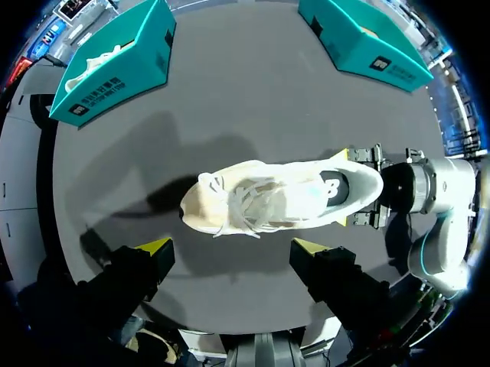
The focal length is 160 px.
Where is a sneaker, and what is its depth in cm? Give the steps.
Pixel: (276, 198)
Edge pixels: (275, 163), (287, 229)
Apparent size = sqrt((287 - 275)^2 + (229 - 163)^2) = 67 px
Actual size: about 8.1 cm
Distance from the camera = focal length * actual size / apparent size = 160 * 8.1 / 67 = 19.3 cm
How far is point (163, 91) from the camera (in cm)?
28.6
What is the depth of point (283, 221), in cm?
17.5
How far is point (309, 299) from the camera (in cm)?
26.2
